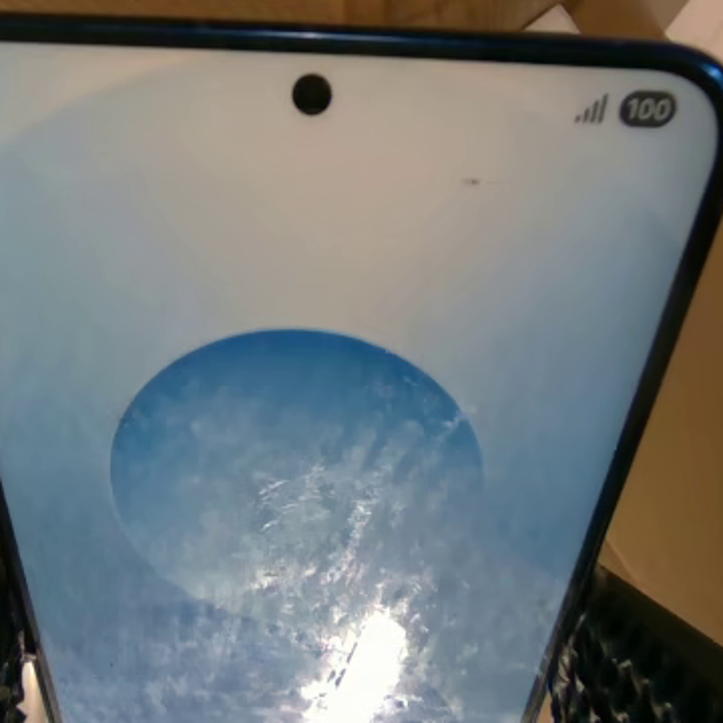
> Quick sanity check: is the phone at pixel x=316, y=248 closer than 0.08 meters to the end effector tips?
Yes
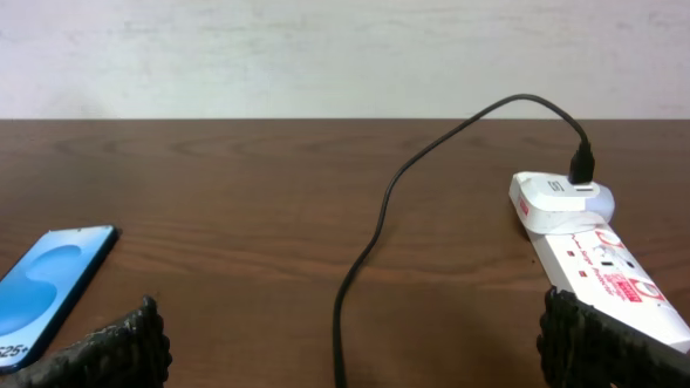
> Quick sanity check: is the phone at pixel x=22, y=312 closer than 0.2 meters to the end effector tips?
No
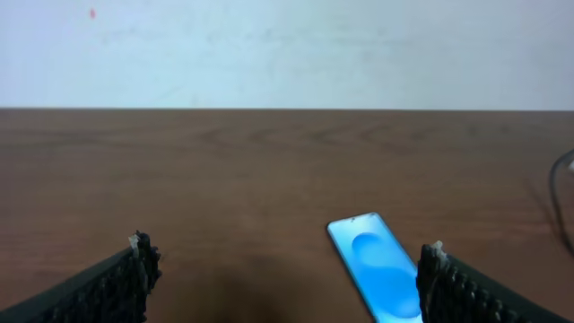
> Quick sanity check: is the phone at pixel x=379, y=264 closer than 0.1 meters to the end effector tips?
No
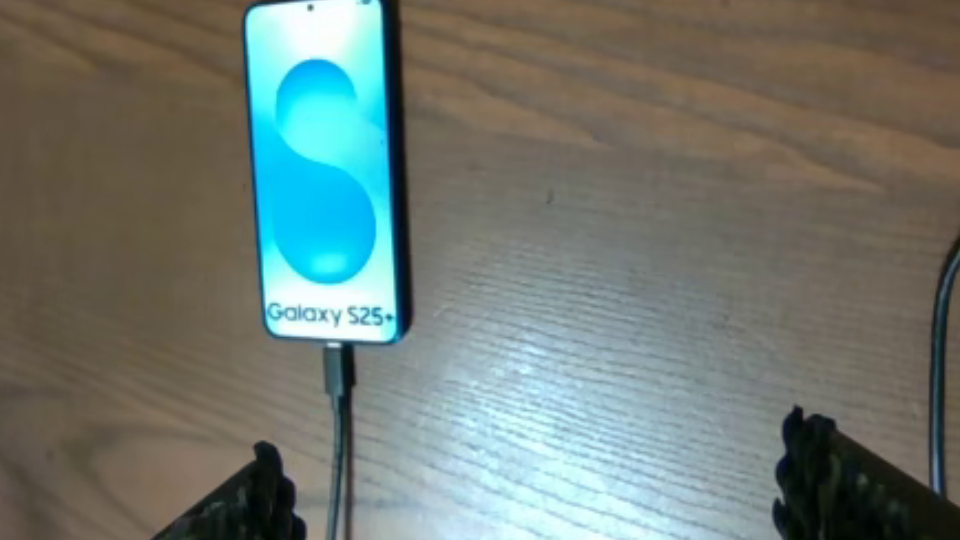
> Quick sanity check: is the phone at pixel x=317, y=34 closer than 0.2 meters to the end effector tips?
No
